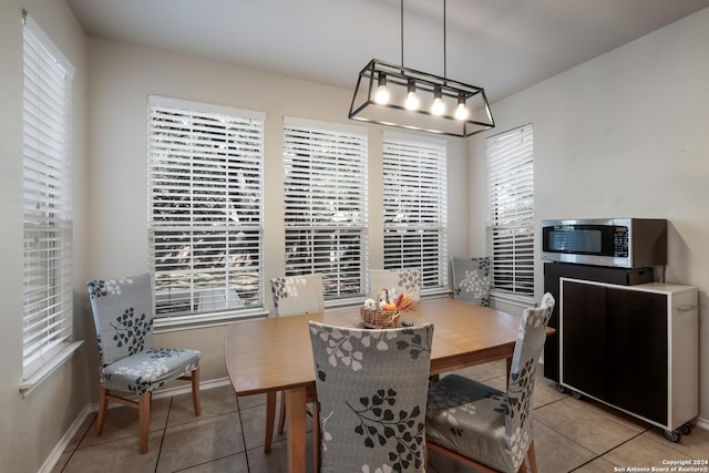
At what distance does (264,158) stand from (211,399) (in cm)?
218

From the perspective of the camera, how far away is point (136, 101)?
2.70 m

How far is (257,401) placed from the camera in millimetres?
2754

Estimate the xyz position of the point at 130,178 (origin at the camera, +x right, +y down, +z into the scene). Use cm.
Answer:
(-184, -47, 269)

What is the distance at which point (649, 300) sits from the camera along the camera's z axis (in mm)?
2273

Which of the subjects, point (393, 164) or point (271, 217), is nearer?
point (271, 217)

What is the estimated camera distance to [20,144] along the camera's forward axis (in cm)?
174

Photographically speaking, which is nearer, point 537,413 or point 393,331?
point 393,331

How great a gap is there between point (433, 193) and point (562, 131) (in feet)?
4.83

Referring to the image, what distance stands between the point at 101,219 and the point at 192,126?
1.05 meters

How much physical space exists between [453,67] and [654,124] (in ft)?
5.48

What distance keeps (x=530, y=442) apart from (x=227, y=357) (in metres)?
1.54

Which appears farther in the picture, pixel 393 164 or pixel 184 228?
pixel 393 164

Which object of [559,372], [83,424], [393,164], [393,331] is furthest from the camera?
[393,164]

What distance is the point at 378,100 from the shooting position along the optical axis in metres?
1.91

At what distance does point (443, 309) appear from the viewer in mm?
2484

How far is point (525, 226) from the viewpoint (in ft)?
11.9

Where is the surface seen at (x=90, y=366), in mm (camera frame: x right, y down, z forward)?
(-2071, 1016, 2574)

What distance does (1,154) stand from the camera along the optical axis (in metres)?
1.58

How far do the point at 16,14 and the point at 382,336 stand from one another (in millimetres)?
2397

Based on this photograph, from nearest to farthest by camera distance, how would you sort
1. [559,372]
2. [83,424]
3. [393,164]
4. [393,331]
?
[393,331]
[83,424]
[559,372]
[393,164]

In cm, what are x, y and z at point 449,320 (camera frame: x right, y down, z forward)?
(63, 56, 219)

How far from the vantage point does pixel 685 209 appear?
241 cm
